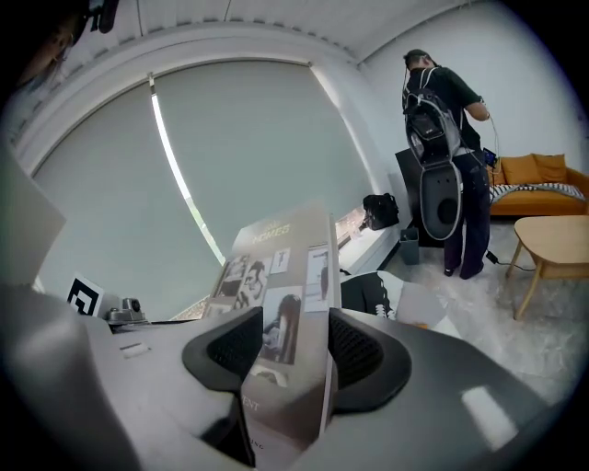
What is the depth value of the point at (292, 175)?
a) 50 centimeters b) 103 centimeters
b) 103 centimeters
Estimate depth: the point at (288, 332).
a) 38 centimeters b) 19 centimeters c) 9 centimeters
c) 9 centimeters
How far from the camera would you say the point at (375, 317) is?
a) 7 centimeters b) 3 centimeters c) 14 centimeters
a) 7 centimeters
Less than 300 centimeters between the lens and the point at (337, 188)?
a) Yes b) No
a) Yes
Measure how far the point at (375, 317) and the point at (292, 175) are from each other.
a) 67 centimeters b) 111 centimeters
b) 111 centimeters
